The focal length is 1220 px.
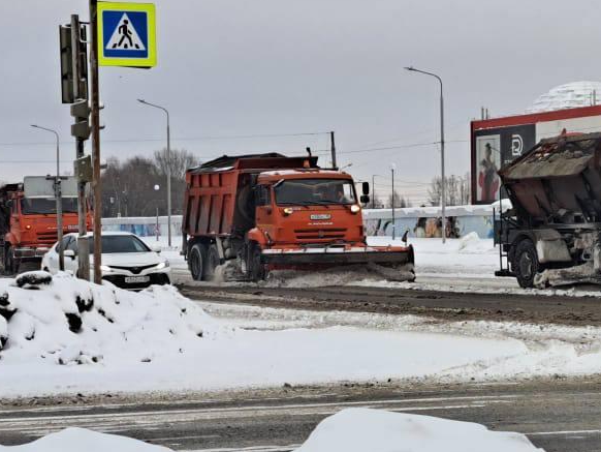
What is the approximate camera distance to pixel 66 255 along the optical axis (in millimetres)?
27191

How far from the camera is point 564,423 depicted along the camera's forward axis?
8.56 meters

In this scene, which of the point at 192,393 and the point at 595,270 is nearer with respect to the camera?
the point at 192,393

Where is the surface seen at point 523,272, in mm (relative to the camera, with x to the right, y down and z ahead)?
(4655, 973, 25406)

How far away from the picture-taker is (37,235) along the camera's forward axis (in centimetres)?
3893

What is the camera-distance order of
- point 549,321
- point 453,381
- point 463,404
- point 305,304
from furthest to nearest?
point 305,304 > point 549,321 > point 453,381 > point 463,404

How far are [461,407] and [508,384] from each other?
5.28 feet

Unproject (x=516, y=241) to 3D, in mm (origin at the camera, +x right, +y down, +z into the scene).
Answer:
(4580, 330, 25702)

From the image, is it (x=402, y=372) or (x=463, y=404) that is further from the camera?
(x=402, y=372)

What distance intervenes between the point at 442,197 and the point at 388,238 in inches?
823

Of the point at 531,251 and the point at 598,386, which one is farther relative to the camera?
the point at 531,251

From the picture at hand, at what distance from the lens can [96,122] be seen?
17.2 metres

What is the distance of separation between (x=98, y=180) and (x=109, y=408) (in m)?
7.43

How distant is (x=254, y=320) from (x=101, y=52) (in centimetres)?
486

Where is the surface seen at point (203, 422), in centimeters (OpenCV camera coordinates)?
(-71, 145, 907)

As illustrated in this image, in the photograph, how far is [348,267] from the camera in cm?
2752

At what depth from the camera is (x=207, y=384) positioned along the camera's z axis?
462 inches

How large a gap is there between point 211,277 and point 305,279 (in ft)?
15.4

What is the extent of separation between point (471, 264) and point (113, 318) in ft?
85.9

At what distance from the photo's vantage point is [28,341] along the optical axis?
43.4 feet

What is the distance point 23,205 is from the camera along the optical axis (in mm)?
39200

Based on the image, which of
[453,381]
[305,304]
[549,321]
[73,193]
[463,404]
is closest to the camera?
[463,404]

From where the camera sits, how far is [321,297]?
23.6 m
